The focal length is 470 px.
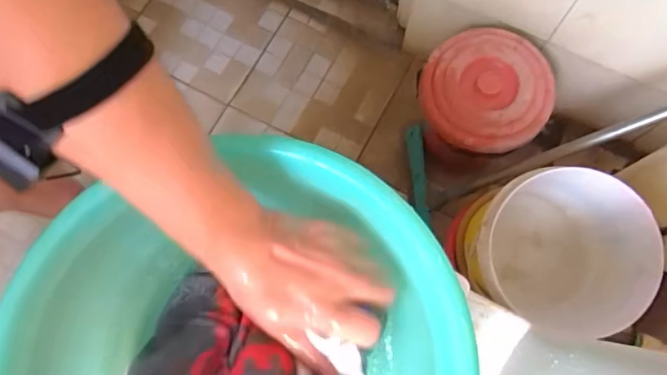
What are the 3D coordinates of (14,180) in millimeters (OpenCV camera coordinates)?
(-203, -4, 301)

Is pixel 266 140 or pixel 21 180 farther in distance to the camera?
pixel 266 140

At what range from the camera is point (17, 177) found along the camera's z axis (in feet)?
0.98

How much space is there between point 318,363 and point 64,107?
0.798 ft

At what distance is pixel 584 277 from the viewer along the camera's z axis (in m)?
0.69

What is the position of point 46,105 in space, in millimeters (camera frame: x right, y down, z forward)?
(-154, -44, 255)

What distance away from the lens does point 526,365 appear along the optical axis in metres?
0.47

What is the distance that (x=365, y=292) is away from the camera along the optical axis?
14.15 inches

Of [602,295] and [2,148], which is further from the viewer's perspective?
[602,295]

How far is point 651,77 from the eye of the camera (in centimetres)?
76.3

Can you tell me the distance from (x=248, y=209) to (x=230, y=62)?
0.77m

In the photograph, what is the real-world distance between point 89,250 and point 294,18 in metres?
0.81

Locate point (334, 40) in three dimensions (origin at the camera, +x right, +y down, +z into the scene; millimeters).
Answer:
(3, -328, 1058)

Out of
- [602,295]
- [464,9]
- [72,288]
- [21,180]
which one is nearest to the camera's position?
[21,180]

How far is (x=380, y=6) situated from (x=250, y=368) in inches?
37.12

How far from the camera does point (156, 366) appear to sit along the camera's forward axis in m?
0.36

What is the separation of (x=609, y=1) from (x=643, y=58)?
120 millimetres

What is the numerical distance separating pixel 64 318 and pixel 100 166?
0.606 feet

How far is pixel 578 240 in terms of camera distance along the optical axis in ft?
2.27

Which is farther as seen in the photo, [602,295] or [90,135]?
[602,295]

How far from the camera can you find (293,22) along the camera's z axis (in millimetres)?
1074

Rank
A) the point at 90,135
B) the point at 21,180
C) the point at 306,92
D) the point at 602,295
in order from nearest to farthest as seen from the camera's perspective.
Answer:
the point at 90,135 → the point at 21,180 → the point at 602,295 → the point at 306,92

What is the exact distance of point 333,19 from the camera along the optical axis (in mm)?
1069
